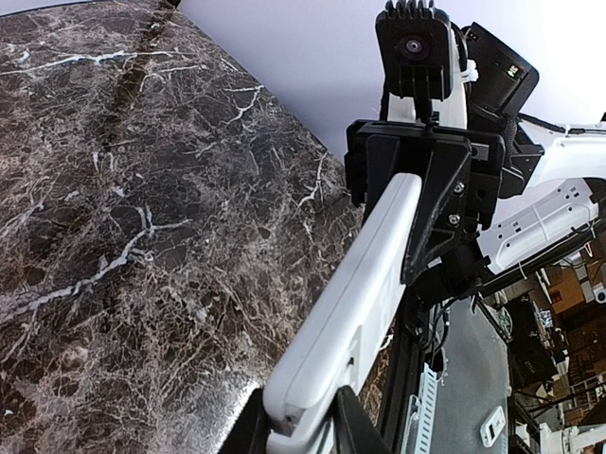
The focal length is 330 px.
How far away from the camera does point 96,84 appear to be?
0.306 meters

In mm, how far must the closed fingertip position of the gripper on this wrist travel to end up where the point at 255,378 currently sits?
199

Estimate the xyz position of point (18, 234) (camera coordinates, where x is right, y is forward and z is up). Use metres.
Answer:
(-0.214, 0.188, -0.004)

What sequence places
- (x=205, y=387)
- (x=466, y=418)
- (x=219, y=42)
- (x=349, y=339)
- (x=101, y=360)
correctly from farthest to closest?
(x=219, y=42) > (x=466, y=418) > (x=205, y=387) > (x=101, y=360) > (x=349, y=339)

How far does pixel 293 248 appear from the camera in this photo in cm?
39.3

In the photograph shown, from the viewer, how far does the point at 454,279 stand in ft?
1.506

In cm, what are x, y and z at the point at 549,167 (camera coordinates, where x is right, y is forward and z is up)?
(25.2, 25.0, 6.0)

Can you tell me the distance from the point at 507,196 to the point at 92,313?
36.1 cm

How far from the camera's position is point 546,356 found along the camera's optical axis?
2534 mm

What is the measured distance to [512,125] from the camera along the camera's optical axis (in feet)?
0.712

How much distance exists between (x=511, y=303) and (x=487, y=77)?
3.886 m

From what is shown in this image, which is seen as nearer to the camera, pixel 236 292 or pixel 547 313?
pixel 236 292

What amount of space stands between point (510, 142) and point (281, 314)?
0.905 feet

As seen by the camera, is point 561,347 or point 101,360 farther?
point 561,347

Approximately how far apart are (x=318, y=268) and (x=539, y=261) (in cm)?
59.0

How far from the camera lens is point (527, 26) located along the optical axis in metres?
0.399

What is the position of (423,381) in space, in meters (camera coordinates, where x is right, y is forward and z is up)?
(0.195, 0.429, -0.232)

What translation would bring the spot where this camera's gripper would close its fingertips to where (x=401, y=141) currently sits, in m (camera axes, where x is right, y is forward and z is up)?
(0.057, 0.080, 0.103)

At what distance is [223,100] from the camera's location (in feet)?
1.494

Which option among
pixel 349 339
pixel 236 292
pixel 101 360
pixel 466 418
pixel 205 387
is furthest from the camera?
pixel 466 418

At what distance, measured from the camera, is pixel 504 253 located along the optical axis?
40.3 cm

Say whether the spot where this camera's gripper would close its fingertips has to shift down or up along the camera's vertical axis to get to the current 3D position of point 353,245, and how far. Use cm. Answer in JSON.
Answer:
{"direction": "up", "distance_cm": 4.8}

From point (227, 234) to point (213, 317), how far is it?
0.095 meters

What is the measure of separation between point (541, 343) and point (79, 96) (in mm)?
3780

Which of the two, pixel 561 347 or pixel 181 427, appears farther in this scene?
pixel 561 347

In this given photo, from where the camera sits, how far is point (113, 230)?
0.251m

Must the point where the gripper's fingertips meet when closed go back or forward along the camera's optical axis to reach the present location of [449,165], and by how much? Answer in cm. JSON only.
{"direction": "forward", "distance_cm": 5.9}
